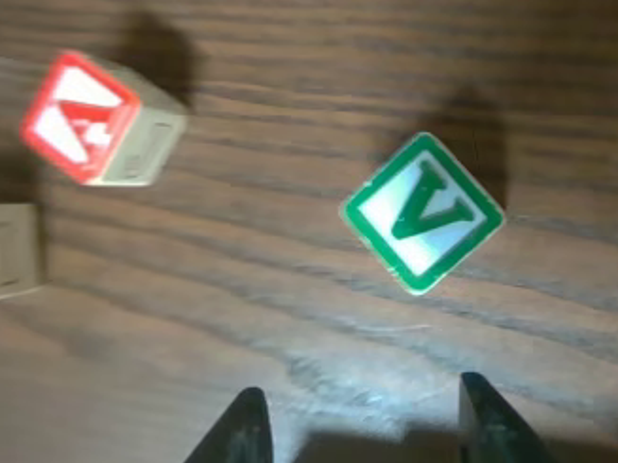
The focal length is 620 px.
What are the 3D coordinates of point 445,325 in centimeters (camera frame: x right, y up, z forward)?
(4.0, -2.7, 17.8)

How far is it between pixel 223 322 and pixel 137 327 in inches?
1.25

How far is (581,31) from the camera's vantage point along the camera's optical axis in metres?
0.161

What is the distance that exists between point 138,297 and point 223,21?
94mm

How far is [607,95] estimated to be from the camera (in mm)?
160

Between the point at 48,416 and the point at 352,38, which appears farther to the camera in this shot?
the point at 48,416

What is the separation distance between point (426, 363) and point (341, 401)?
2.9 centimetres

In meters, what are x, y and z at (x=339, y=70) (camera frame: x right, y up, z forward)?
(0.009, 0.048, 0.183)

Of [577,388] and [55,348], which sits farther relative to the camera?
[55,348]

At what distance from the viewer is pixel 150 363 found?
208 millimetres

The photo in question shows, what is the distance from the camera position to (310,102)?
18.6cm

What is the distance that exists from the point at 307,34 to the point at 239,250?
0.229 feet

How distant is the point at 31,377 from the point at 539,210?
18.0 centimetres

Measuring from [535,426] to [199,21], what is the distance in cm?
15.9

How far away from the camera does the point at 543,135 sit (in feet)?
0.545

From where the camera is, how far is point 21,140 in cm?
21.9

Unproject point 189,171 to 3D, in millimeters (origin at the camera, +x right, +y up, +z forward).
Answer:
(-38, 20, 199)

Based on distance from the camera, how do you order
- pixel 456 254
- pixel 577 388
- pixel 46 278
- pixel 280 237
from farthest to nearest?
pixel 46 278, pixel 280 237, pixel 577 388, pixel 456 254

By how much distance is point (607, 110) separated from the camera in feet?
0.527

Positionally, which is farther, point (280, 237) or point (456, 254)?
point (280, 237)

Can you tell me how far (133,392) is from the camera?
0.691 feet

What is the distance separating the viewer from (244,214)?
195mm

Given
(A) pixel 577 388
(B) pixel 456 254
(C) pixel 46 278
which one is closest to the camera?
(B) pixel 456 254
